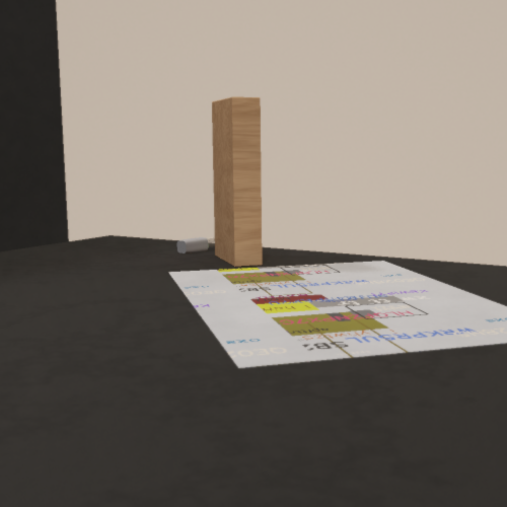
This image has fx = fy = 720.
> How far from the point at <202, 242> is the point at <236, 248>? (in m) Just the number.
0.108
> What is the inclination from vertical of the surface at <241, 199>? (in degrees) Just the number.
0
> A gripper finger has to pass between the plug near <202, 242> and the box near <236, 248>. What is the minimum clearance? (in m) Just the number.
0.031
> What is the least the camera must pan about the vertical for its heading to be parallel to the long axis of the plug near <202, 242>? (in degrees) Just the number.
45
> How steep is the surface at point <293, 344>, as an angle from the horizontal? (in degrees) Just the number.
0
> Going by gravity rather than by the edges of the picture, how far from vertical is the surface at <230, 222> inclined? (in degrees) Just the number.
0
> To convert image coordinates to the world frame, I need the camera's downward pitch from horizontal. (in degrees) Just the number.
8
